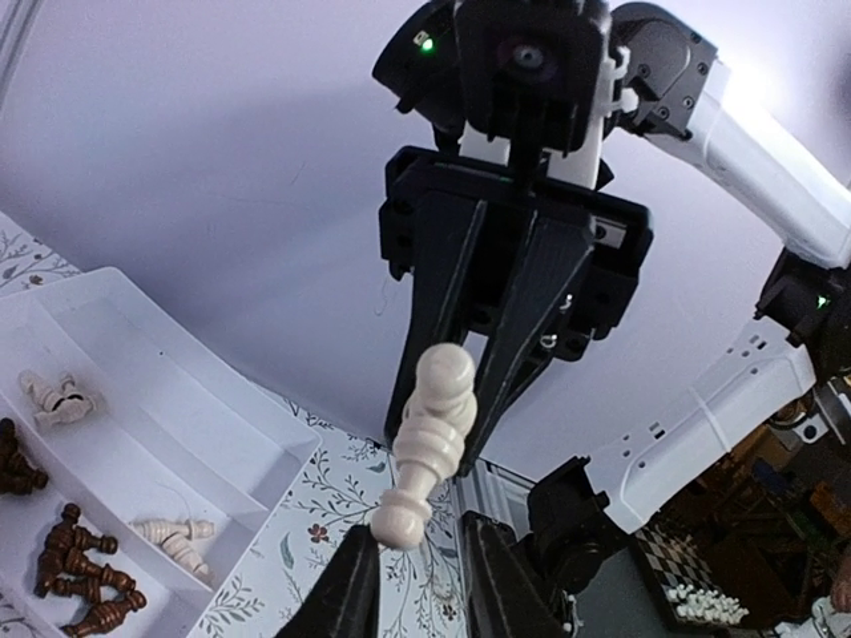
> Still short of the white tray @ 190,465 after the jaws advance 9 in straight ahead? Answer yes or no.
no
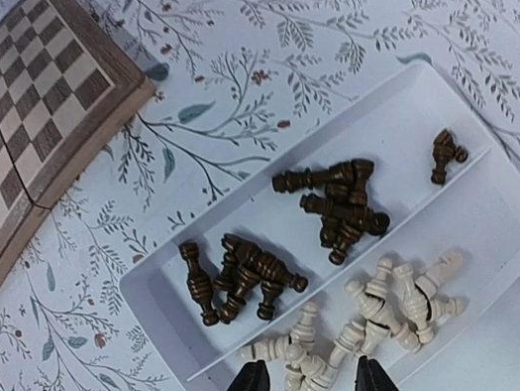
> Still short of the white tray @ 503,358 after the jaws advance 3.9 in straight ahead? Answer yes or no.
no
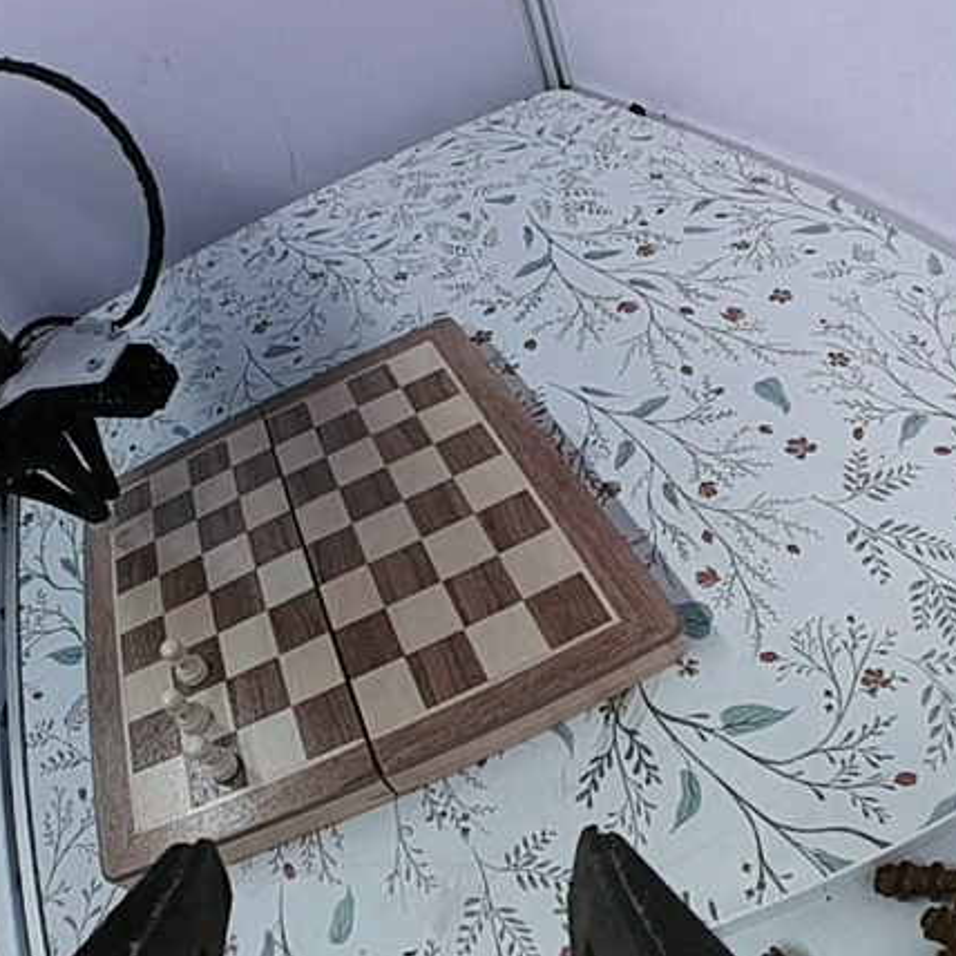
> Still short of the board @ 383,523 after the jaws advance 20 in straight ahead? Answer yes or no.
no
